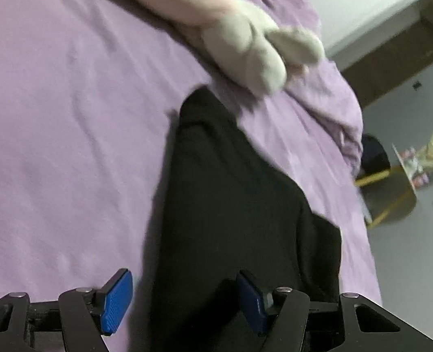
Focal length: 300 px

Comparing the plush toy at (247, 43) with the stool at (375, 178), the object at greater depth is the stool.
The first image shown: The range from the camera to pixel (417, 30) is 2.804 metres.
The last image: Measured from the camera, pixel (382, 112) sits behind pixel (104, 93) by 2.442 metres.
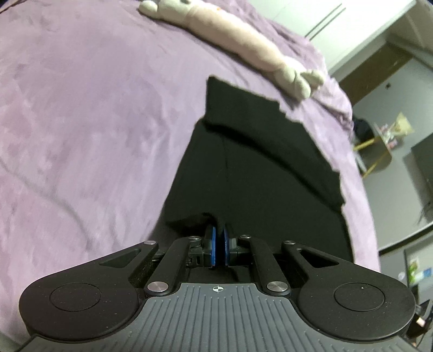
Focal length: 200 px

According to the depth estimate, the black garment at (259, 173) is 0.338 metres from the camera.
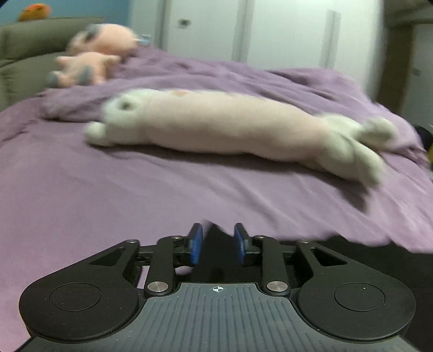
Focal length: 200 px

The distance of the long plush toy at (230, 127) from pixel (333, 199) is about 0.230 metres.
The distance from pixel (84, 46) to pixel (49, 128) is 0.408 metres.
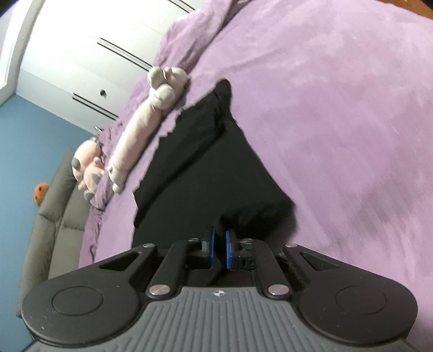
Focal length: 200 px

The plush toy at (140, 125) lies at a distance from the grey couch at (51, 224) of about 1.311 metres.
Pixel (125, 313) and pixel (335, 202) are 0.168 metres apart.
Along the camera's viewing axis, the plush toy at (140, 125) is 0.763 metres out.
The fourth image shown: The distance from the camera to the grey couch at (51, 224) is 1.224 metres.
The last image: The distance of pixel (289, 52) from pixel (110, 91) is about 2.409 metres.
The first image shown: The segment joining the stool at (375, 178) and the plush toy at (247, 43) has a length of 1.834 metres.
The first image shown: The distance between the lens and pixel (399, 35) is 3.029 metres.
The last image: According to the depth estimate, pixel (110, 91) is 2.003 metres from the camera.
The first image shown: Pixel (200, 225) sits 0.195 metres from the camera.
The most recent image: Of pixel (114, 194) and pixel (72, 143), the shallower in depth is pixel (114, 194).
